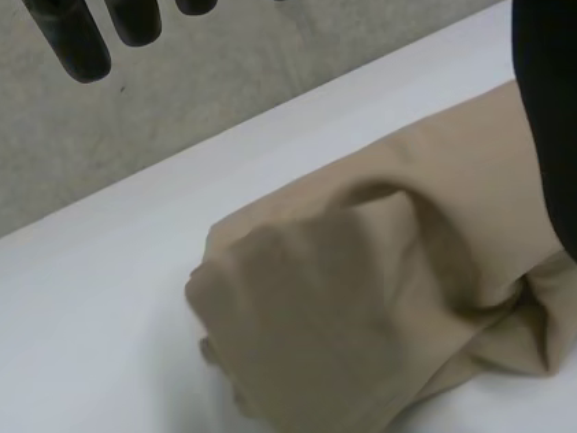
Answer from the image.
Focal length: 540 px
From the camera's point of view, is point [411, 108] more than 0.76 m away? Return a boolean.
False
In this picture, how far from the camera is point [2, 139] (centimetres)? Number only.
62.7
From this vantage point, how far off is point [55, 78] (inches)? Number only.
24.5
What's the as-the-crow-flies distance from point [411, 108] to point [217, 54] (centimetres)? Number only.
25.7
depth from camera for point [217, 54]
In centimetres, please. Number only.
67.2
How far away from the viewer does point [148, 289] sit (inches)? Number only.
18.1
